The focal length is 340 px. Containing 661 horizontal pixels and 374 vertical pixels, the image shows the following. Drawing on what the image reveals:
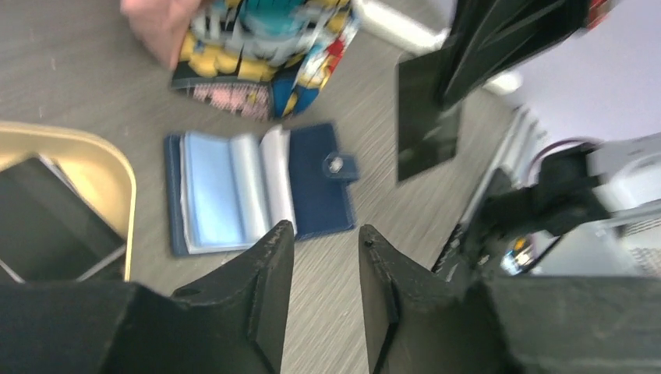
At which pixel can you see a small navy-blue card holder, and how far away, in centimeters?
[249, 187], 28.6 centimeters

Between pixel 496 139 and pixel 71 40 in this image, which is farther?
pixel 496 139

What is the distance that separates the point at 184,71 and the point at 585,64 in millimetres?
645

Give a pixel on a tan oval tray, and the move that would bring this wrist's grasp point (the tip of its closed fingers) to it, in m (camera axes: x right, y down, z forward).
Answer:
(93, 151), offset (-0.157, -0.043, 0.076)

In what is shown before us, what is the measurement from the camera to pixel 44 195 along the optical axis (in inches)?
8.56

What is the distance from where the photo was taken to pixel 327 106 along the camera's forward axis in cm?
39.7

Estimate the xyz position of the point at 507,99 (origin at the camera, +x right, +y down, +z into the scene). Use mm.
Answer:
(350, -178, 662)

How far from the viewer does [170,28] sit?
251 millimetres

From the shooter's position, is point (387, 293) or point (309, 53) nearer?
point (387, 293)

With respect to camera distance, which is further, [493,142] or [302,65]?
[493,142]

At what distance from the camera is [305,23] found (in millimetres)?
339

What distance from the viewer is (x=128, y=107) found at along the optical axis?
0.277 m

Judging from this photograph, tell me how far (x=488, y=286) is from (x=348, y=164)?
24.7cm

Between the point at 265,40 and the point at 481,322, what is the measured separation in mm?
355

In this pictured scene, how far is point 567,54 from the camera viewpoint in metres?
0.582

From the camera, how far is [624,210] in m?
0.351

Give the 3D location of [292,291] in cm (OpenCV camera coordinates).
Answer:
(-3.3, 9.1, 30.1)

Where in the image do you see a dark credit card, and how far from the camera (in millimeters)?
(425,109), 197 millimeters

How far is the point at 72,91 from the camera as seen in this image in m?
0.258

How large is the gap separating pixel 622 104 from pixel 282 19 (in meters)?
0.612
